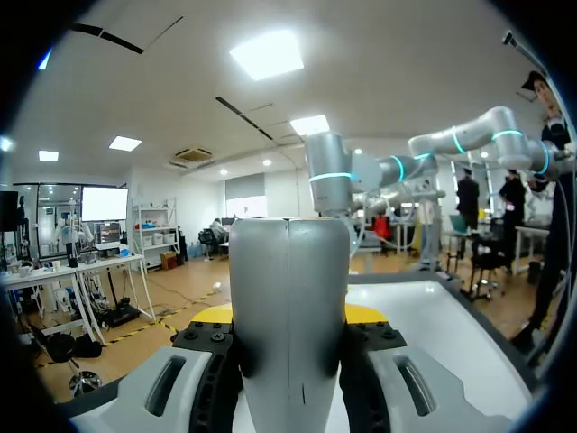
Q: Report the depth value at the probe seen at (288, 308). Measure in cm.
A: 7 cm
Q: Is the point at (400, 110) less than 500 cm away from where the picture was taken? (Y/N)
A: Y
Q: depth of the point at (245, 89)
Measure in cm.
A: 190 cm
Q: Would the point at (394, 124) be more than 200 cm from the camera in this shot? (Y/N)
A: Y
Q: What's the 3D distance the probe seen at (288, 308) to the point at (151, 331) in cm?
A: 210 cm
Q: Is the point at (220, 303) more than 400 cm from where the picture was taken? (Y/N)
A: N
Q: the point at (161, 117) further from lens than the point at (151, 331)
(Y/N)
A: Y
Q: How far is the point at (370, 299) from where the picture was taken in cm?
A: 50 cm
